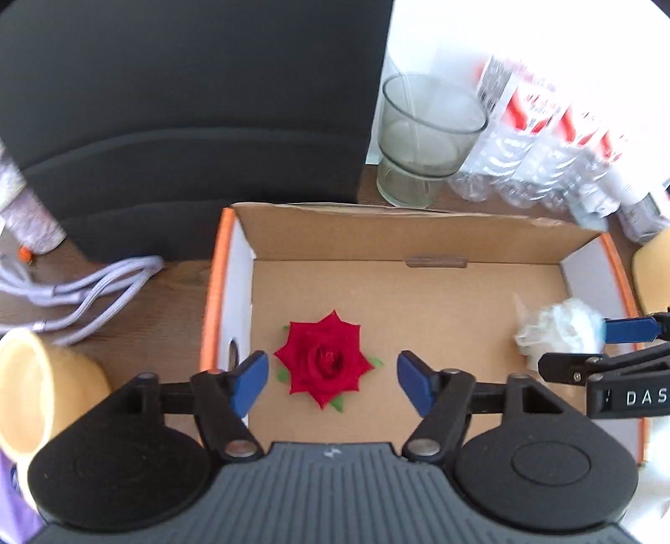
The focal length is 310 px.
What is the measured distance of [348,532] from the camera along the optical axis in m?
0.037

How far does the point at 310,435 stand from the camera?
7.80 inches

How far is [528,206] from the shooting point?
30.2 cm

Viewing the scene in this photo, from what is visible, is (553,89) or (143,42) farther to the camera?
(553,89)

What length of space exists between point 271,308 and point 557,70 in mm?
298

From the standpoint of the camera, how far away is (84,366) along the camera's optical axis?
170mm

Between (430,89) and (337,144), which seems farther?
(430,89)

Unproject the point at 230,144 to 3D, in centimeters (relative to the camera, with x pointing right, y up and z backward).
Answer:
(-5.8, 7.6, -15.7)

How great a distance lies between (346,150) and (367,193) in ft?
0.426

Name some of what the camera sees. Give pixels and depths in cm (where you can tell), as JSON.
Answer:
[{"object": "red rose", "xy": [324, 359], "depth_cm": 19.2}, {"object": "yellow cup", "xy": [37, 393]}, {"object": "glass tumbler", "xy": [422, 138]}, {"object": "lilac cable", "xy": [88, 288]}, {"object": "open cardboard box", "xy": [401, 234], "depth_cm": 22.0}]

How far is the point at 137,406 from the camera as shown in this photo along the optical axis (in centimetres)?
7.8

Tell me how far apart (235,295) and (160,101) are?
0.124 metres

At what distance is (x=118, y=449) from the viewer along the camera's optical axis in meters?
0.049

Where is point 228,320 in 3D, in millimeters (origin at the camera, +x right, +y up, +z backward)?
(-60, -23, -172)

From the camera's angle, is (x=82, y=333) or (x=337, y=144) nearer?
(x=337, y=144)

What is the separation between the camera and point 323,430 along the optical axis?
200 millimetres

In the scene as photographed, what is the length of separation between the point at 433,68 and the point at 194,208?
0.226 m

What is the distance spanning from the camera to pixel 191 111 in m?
0.133
